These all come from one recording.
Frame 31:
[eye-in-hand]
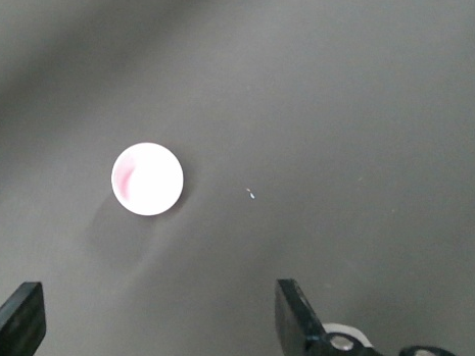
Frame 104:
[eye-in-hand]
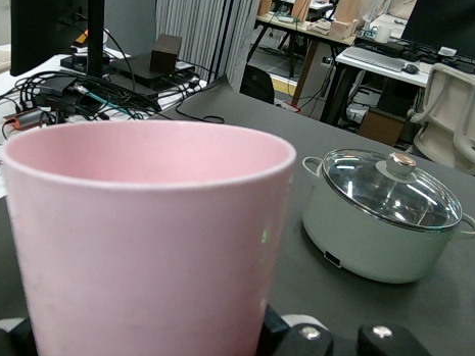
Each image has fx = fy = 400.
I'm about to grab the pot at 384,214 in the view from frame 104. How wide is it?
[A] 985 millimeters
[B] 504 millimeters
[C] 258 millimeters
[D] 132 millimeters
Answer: C
